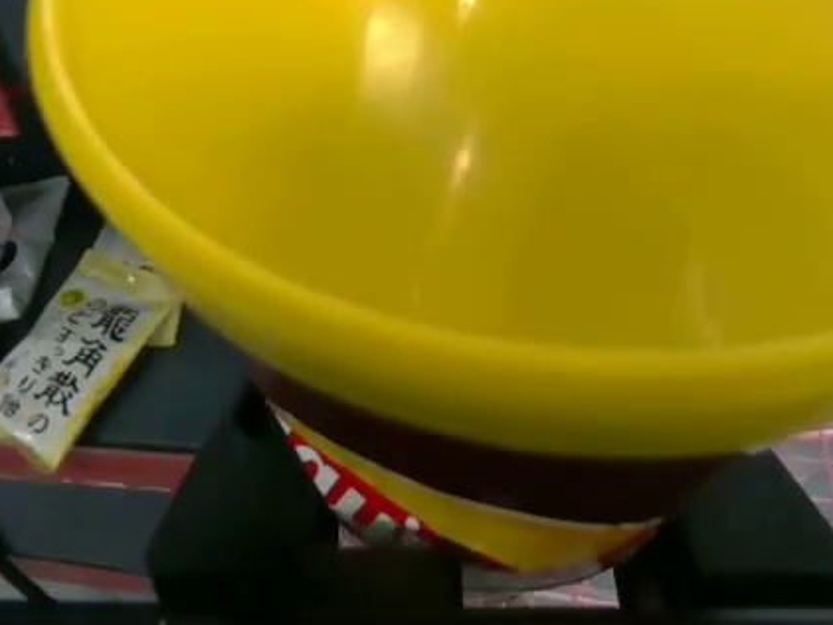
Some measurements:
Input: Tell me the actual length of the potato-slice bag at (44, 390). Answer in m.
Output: I make the potato-slice bag at (44, 390) about 0.18 m.
